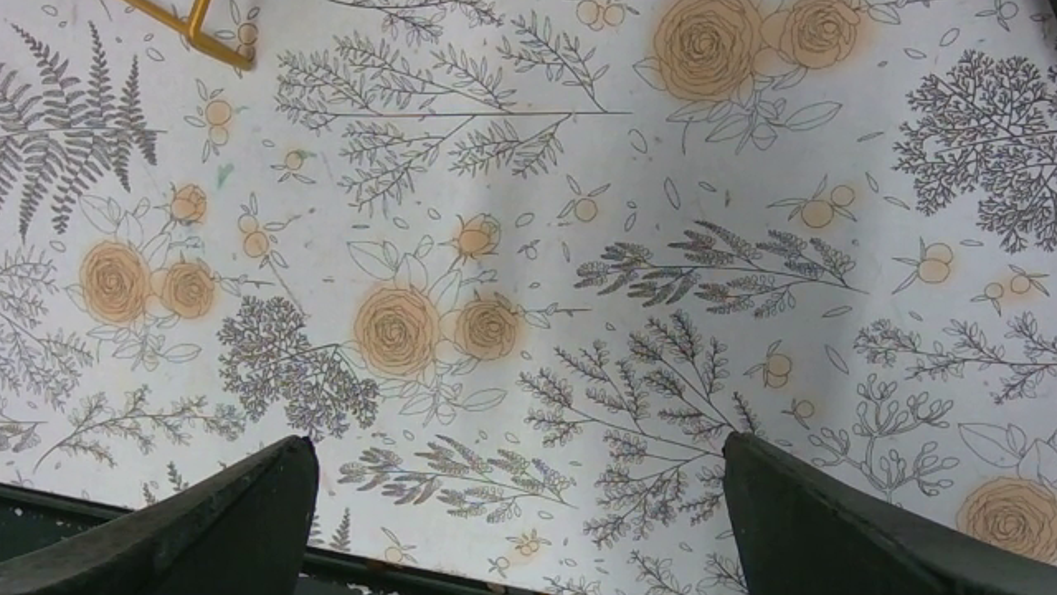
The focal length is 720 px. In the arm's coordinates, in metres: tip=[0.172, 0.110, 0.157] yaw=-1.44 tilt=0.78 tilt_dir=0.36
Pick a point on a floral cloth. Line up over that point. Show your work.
Floral cloth: pixel (595, 210)
Spot straight below the gripper: (604, 362)
Error right in the picture: about -0.004 m
Error up in the picture: about 0.063 m
Picture right, in the arm's axes = (cos(yaw), sin(yaw)) = (cos(-1.44), sin(-1.44)) = (0.130, -0.991)
Picture up, in the arm's axes = (-sin(yaw), cos(yaw)) = (0.991, 0.130)
Move = error right * picture right + error up * picture up = -0.004 * (0.130, -0.991) + 0.063 * (0.991, 0.130) = (0.062, 0.012) m
Target = tip + move = (0.172, 0.110) + (0.062, 0.012) = (0.234, 0.122) m
Distance to move = sqrt(0.062^2 + 0.012^2) = 0.063 m
Lined up before the move (within 0.02 m)? 0.063 >= 0.02, so no
